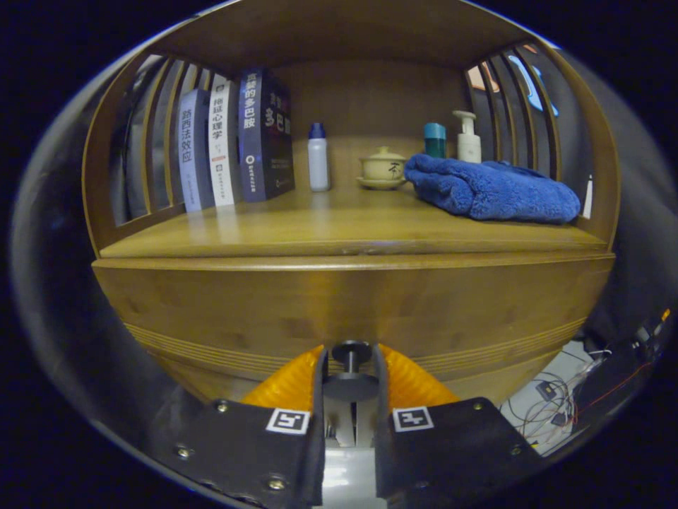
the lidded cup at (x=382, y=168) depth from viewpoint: 0.333 m
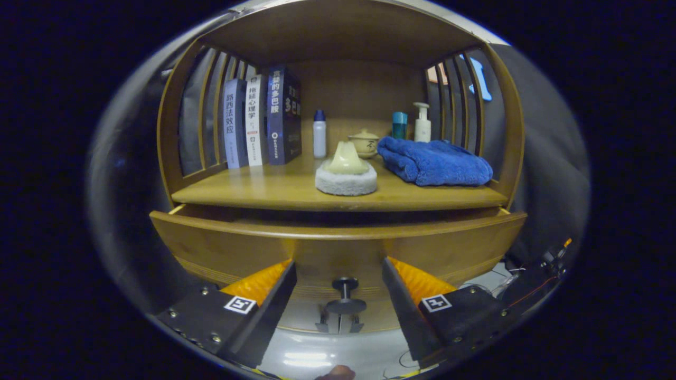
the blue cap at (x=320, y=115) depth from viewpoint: 0.376 m
